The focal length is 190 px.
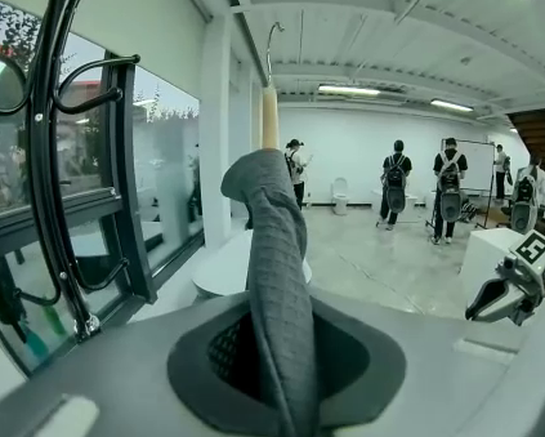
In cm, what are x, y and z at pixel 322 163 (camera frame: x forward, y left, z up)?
(424.6, -115.8, 126.8)

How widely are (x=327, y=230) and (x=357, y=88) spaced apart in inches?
102.51

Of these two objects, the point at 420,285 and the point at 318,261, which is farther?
the point at 318,261

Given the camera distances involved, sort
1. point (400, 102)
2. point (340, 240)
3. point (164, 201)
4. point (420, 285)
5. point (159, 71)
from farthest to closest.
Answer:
point (400, 102) > point (340, 240) > point (420, 285) > point (164, 201) > point (159, 71)

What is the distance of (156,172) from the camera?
44.80 inches

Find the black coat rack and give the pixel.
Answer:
(43,125)

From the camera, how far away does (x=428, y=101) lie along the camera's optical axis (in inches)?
126.98

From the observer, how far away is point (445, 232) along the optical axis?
253.7 centimetres

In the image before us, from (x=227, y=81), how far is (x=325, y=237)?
250.2 centimetres

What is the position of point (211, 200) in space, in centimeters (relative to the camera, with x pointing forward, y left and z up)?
(160.1, 51.3, 14.7)

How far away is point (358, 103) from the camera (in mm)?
3533

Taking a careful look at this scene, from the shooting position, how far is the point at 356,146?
158.81 inches

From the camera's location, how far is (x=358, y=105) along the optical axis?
3540mm

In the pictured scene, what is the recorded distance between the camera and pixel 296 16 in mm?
1422

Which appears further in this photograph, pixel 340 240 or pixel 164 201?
pixel 340 240

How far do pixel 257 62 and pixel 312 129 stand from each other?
2088 millimetres

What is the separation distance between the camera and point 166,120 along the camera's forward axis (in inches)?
43.41

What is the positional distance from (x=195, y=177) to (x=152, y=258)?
796 mm
